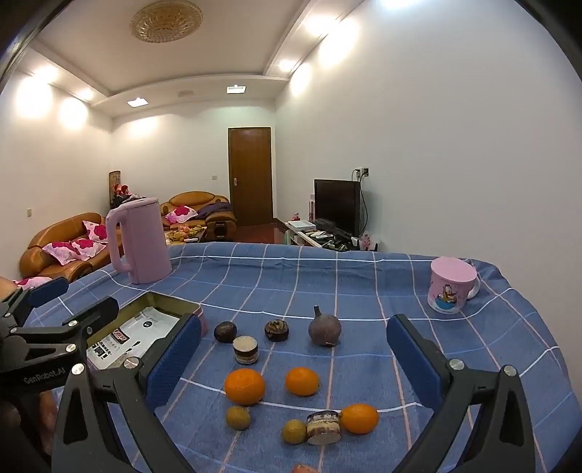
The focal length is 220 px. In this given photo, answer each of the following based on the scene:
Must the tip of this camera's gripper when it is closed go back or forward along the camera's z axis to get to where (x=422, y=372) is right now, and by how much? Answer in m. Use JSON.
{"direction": "back", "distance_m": 0.061}

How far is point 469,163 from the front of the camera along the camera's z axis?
2.594 ft

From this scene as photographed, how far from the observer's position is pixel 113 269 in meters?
0.512

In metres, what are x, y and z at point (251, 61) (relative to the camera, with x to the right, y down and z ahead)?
(-0.644, -2.868, 2.435)

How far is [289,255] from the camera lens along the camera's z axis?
1.779 ft

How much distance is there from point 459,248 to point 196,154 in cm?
445.1

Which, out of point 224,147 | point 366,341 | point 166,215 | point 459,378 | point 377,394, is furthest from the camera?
point 224,147

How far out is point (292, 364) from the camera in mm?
278

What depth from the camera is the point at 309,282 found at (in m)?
0.495

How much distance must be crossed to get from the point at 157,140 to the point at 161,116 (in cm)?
53.5

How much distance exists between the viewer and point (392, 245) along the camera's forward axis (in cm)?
150.4

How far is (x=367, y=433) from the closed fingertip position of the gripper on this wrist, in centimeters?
17.5

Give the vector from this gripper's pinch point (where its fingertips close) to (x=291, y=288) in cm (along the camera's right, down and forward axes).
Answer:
(-0.6, 4.6, 35.5)

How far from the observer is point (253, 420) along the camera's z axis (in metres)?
0.190

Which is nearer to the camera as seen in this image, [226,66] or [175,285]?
[175,285]

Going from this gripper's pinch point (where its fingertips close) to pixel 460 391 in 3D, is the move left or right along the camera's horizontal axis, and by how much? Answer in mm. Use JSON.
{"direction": "right", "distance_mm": 53}

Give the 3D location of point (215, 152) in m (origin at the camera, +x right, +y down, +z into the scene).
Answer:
(-1.550, -1.944, 3.968)

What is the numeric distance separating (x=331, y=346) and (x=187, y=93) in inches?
181.15

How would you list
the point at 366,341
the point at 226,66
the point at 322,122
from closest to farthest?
the point at 366,341
the point at 322,122
the point at 226,66

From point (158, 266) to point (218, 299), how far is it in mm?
234

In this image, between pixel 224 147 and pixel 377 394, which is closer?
pixel 377 394

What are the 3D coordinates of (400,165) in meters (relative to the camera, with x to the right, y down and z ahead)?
(0.712, -0.566, 1.295)

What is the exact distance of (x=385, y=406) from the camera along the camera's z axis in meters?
0.193

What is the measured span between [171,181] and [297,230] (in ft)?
10.192

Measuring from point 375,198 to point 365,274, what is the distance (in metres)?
1.316

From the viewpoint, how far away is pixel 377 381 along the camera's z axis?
233 mm

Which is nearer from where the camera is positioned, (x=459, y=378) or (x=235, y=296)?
(x=459, y=378)
